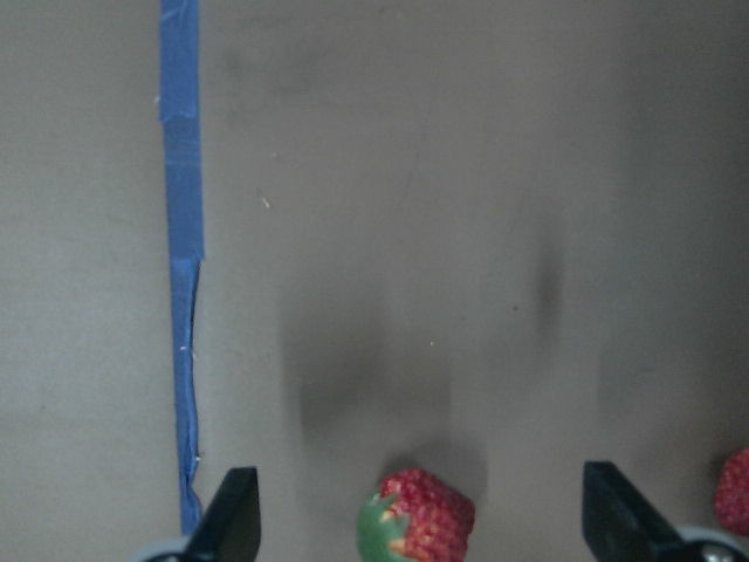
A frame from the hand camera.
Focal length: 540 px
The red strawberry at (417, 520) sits 1.1 cm from the gripper's fingertips.
